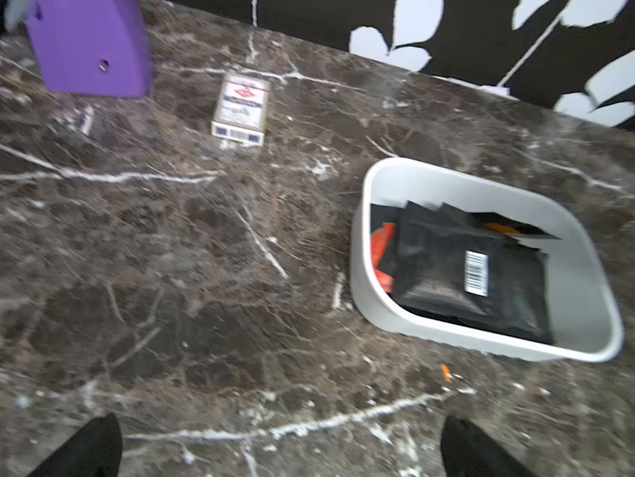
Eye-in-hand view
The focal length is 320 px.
Question: Is the box at 481,343 sitting left or right of the fingertips? Format: JSON
Answer: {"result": "right"}

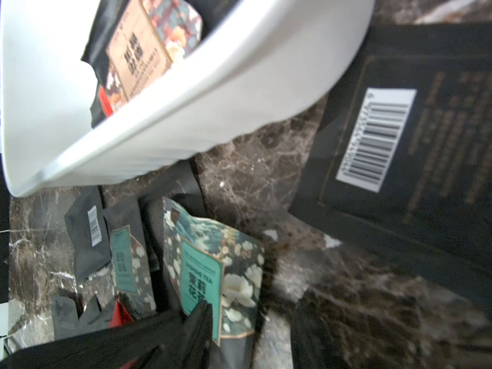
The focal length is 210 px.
Question: Is the large black barcode sachet at 435,143 sitting left or right of the fingertips? Format: JSON
Answer: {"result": "right"}

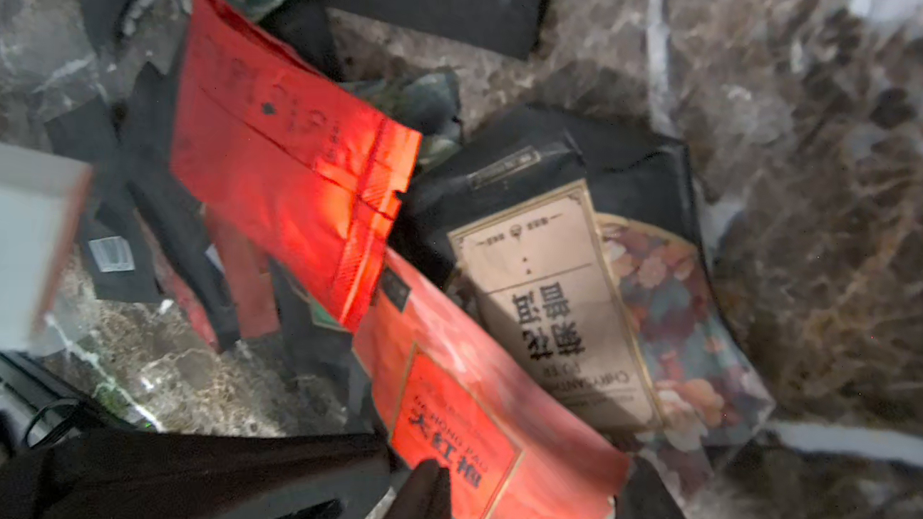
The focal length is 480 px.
Question: Is the plain red tea bag at 285,156 sitting left or right of the fingertips? Format: JSON
Answer: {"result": "left"}

